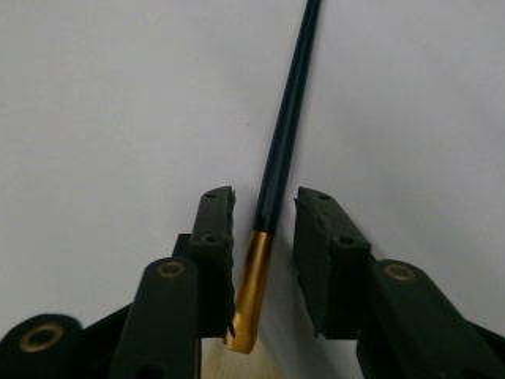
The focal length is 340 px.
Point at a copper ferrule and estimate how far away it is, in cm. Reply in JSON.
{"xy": [240, 343], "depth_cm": 10.1}
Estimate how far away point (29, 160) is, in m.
0.14
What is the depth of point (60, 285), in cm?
12.0
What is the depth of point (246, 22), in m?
0.14
